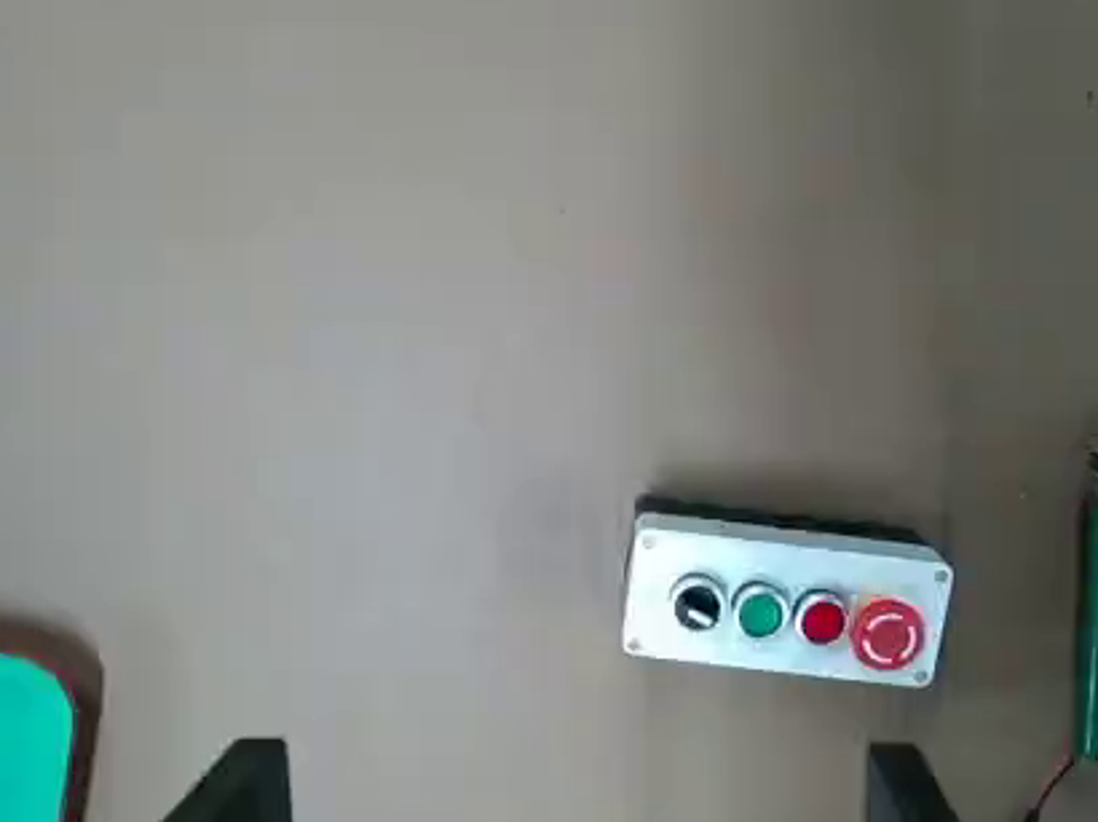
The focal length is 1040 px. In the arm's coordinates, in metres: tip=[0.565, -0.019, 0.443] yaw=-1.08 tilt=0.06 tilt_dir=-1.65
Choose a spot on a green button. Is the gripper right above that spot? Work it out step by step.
Green button: at (761, 611)
Going straight down, the gripper lands at: (598, 391)
Gap right in the picture ≈ 0.084 m
Gap up in the picture ≈ -0.107 m
Picture right, in the arm's axes = (cos(yaw), sin(yaw)) = (cos(-1.08), sin(-1.08)) = (0.471, -0.882)
Picture up, in the arm's axes = (-sin(yaw), cos(yaw)) = (0.882, 0.471)
Move = gap right · picture right + gap up · picture up = 0.084 · (0.471, -0.882) + (-0.107) · (0.882, 0.471) = (-0.055, -0.124) m
New position = tip + move = (0.565, -0.019) + (-0.055, -0.124) = (0.510, -0.143) m
Distance to move = √((-0.055)² + (-0.124)²) = 0.136 m
Lined up (within 0.02 m)? 0.136 ≥ 0.02, so no
